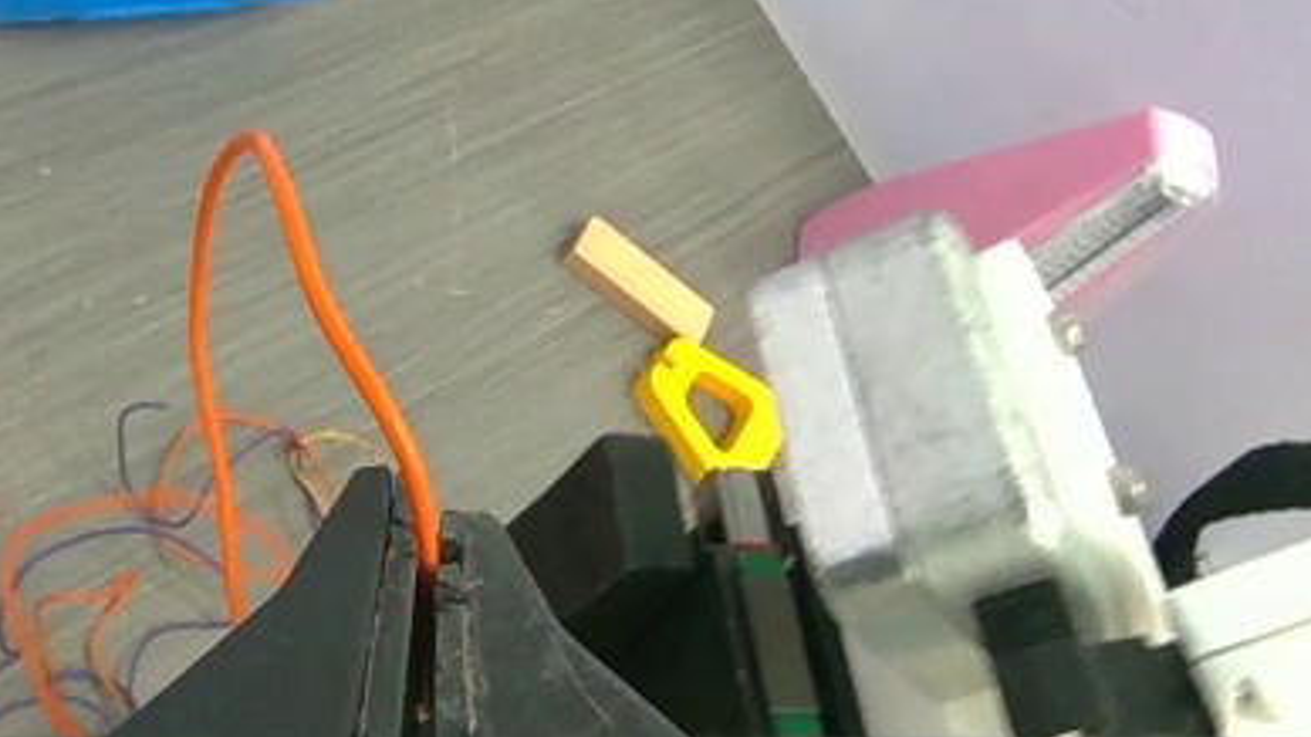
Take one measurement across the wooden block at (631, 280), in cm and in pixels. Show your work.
True size ≈ 7.5 cm
Opposite edges: (578, 238), (703, 336)
Size in pixels = sqrt((703 - 578)^2 + (336 - 238)^2) = 159 px
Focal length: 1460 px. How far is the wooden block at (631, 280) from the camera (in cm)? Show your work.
Distance = focal length * true size / size in pixels = 1460 * 7.5 / 159 = 68.9 cm
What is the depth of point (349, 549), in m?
0.12
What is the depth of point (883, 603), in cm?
14.4
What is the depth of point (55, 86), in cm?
59.2
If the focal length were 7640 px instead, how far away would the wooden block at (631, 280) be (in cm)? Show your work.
Distance = focal length * true size / size in pixels = 7640 * 7.5 / 159 = 360.4 cm
